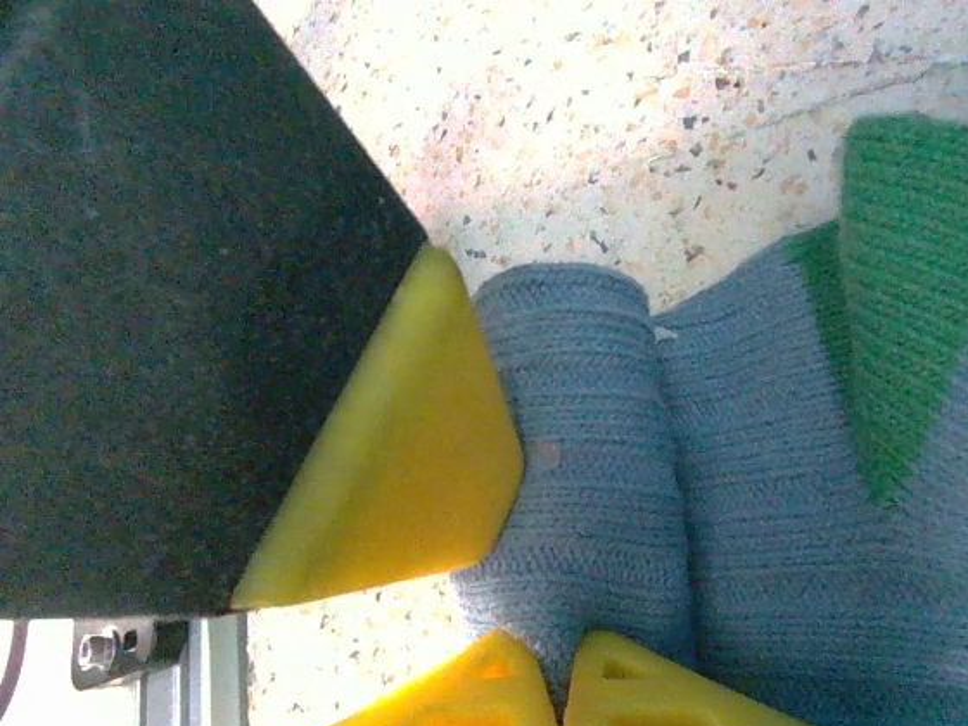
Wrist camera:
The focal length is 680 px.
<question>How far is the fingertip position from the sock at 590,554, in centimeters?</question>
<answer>1.8</answer>
